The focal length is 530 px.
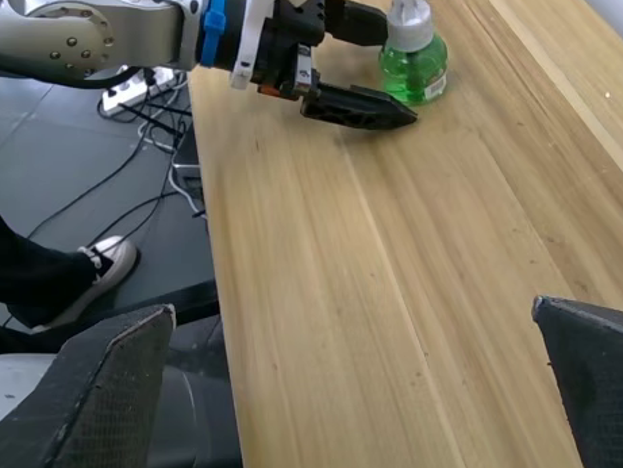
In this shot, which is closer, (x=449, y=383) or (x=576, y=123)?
(x=449, y=383)

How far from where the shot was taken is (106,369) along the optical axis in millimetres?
72

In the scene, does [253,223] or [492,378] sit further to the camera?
[253,223]

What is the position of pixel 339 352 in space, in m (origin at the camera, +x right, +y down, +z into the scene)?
(0.015, 0.062, 0.273)

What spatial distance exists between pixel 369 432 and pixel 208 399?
221 mm

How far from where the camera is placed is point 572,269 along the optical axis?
271mm

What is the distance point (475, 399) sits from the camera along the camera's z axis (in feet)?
0.803

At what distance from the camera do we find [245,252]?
32.5 centimetres

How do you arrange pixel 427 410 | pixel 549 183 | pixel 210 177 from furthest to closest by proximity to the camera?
pixel 210 177, pixel 549 183, pixel 427 410

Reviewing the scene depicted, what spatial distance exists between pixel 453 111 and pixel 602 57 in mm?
106

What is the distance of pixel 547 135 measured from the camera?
0.326m

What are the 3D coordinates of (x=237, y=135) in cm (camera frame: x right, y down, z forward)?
(-5.4, -7.1, 38.7)

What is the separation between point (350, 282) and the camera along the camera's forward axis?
296 mm

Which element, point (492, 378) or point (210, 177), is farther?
point (210, 177)

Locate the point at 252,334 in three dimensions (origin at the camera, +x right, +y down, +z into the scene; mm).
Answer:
(-33, 56, 291)

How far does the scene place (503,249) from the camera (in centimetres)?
28.7

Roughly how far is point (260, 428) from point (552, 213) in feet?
0.645

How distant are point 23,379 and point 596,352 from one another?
0.346m

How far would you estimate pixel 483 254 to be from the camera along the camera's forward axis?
0.288 metres

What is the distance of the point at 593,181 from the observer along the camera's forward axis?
299 millimetres

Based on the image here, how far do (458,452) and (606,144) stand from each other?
20.3cm

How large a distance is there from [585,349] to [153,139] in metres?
1.336

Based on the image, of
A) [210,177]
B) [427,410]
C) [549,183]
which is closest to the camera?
[427,410]
